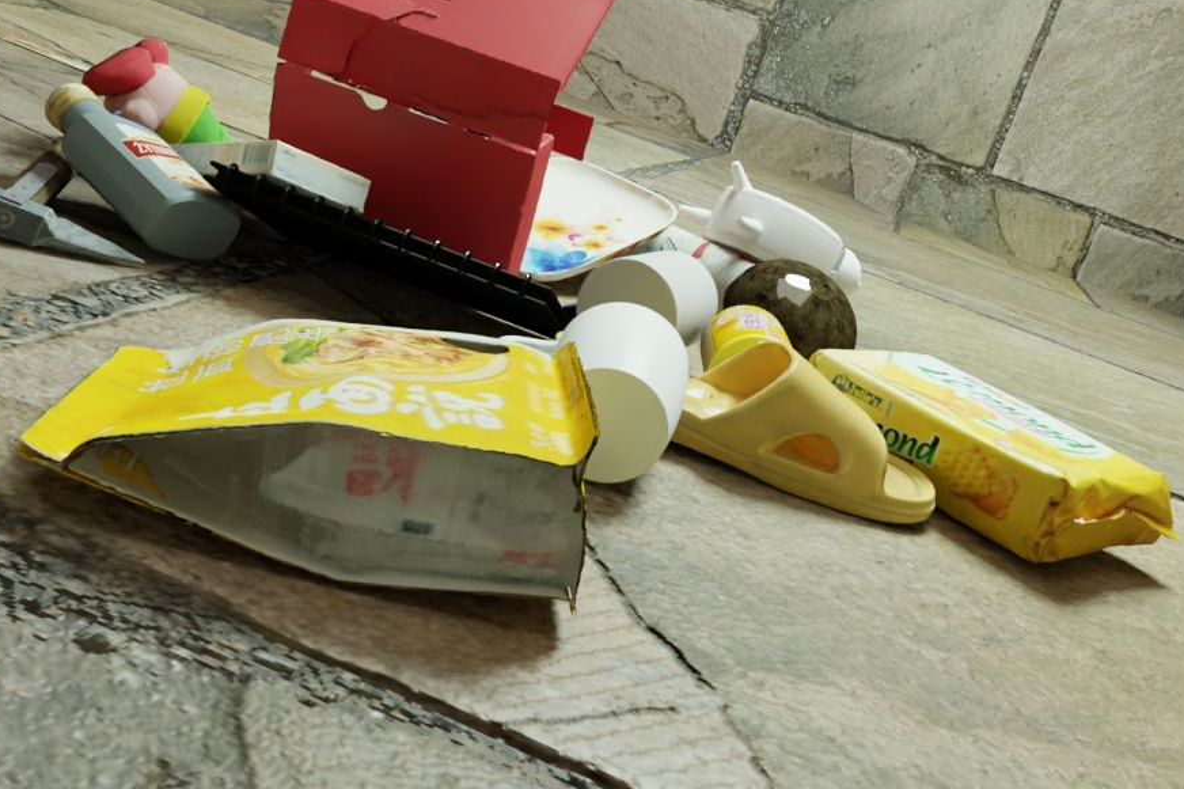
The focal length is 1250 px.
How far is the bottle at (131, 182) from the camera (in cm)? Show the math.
Endpoints: (54, 88), (222, 254)
Real size: about 15.6 cm
Size in pixels = sqrt((222 - 54)^2 + (254 - 88)^2) = 236 px
Distance = focal length * real size / size in pixels = 1250 * 15.6 / 236 = 82.6 cm
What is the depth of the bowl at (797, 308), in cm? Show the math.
Endpoints: (739, 275), (855, 346)
Real size: about 11.4 cm
Size in pixels = sqrt((855 - 739)^2 + (346 - 275)^2) = 136 px
Distance = focal length * real size / size in pixels = 1250 * 11.4 / 136 = 104.8 cm
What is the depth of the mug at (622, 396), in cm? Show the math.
Endpoints: (576, 315), (660, 456)
Real size: about 9.3 cm
Size in pixels = sqrt((660 - 576)^2 + (456 - 315)^2) = 164 px
Distance = focal length * real size / size in pixels = 1250 * 9.3 / 164 = 70.9 cm
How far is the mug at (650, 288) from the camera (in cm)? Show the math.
Endpoints: (589, 272), (719, 308)
Real size: about 10.2 cm
Size in pixels = sqrt((719 - 589)^2 + (308 - 272)^2) = 135 px
Distance = focal length * real size / size in pixels = 1250 * 10.2 / 135 = 94.4 cm
